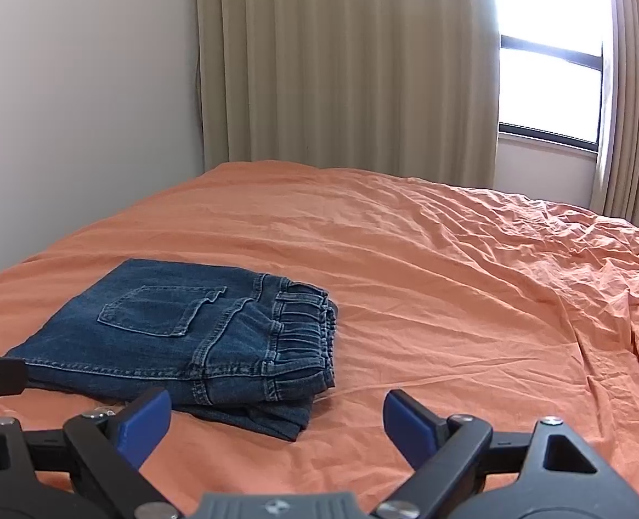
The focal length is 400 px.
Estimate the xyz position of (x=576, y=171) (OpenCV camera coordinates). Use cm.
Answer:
(131.5, -46.6, 176.4)

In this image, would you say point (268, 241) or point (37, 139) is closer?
point (268, 241)

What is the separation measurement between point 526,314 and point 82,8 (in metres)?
1.705

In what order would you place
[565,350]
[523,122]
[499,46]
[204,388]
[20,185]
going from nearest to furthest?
[204,388] → [565,350] → [20,185] → [499,46] → [523,122]

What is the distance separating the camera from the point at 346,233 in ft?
2.549

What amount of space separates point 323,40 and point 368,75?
11.07 inches

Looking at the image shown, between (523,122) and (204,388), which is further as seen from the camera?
(523,122)

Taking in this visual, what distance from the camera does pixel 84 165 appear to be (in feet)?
4.475

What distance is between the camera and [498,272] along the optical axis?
0.665m

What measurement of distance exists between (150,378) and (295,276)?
1.011ft

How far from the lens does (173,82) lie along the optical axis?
6.136 feet

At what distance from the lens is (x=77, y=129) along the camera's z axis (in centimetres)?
129.6

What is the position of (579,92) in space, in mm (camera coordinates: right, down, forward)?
(1357, -882, 1686)

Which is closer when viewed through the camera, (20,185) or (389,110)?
(20,185)

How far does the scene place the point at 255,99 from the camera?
2007 mm

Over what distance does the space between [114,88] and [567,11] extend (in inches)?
86.67

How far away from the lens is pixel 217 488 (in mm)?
265

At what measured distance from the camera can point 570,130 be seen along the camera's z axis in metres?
1.779

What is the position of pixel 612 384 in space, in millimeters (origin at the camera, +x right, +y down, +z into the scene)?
(358, 138, 384)

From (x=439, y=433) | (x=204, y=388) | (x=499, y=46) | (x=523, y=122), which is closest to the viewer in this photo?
(x=439, y=433)

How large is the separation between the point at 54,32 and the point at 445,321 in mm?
1518

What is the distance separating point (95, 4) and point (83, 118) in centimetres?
49.9

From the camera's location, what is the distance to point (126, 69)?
1.504 metres
